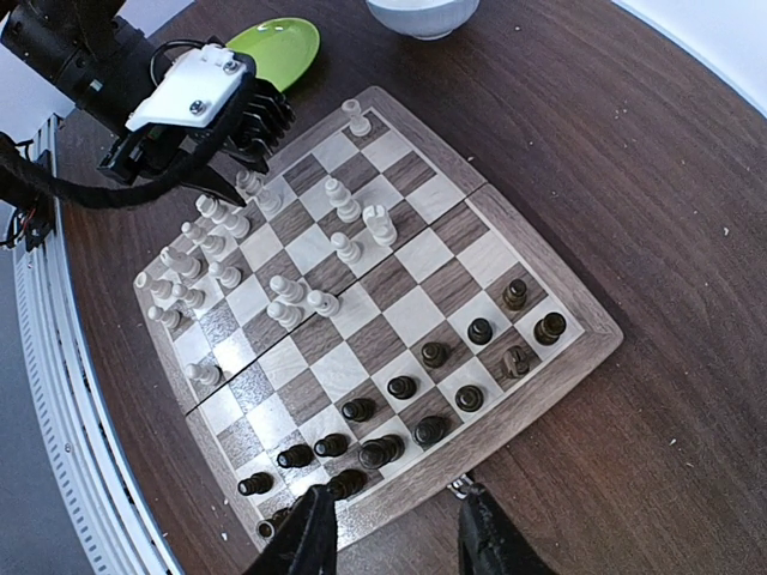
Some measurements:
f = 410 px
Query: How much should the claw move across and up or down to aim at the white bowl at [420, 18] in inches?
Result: right: 1.0 and up: 7.1
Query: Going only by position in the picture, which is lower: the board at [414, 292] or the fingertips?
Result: The fingertips.
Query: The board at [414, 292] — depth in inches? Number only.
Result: 10.5
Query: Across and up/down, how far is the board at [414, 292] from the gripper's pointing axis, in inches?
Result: right: 0.5 and down: 1.0
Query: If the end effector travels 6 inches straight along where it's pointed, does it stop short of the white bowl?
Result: Yes.
